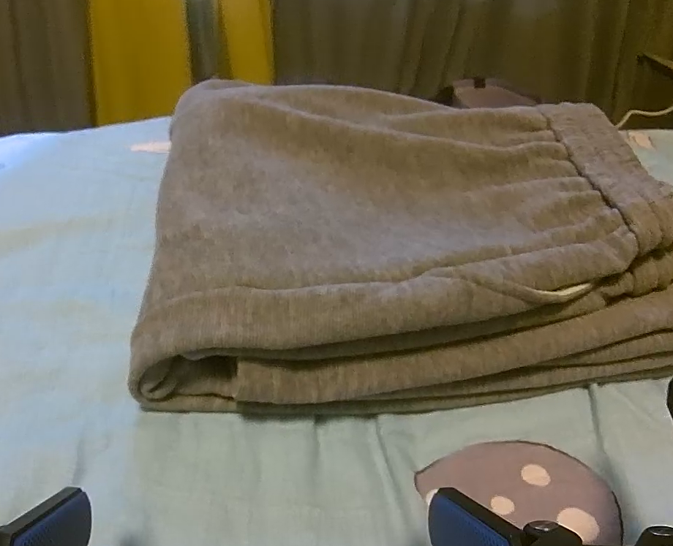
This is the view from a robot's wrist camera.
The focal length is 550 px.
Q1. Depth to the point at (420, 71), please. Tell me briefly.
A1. The depth of the point at (420, 71) is 1.23 m.

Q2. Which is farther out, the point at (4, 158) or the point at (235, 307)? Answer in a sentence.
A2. Of the pair the point at (4, 158) and the point at (235, 307), the one farther out is the point at (4, 158).

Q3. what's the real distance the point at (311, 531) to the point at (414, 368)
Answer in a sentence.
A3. A string stretched from the point at (311, 531) to the point at (414, 368) would measure 0.08 m.

